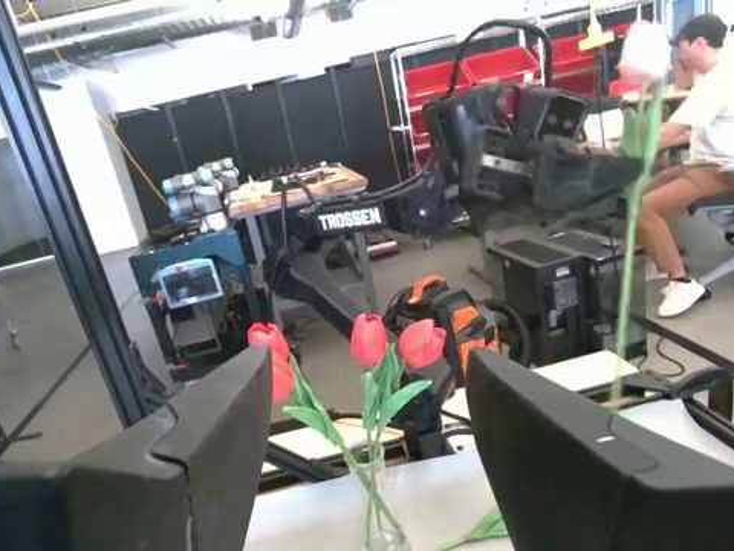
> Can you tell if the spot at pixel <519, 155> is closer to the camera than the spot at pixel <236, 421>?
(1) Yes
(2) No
(2)
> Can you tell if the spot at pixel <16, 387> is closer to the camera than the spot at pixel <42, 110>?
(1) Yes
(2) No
(2)
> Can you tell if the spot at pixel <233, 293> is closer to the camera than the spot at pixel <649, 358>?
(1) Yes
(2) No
(2)
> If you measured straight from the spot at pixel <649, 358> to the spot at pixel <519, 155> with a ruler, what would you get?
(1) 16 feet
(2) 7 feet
(2)
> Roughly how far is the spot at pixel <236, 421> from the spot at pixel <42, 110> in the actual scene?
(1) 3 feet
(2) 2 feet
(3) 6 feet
(2)
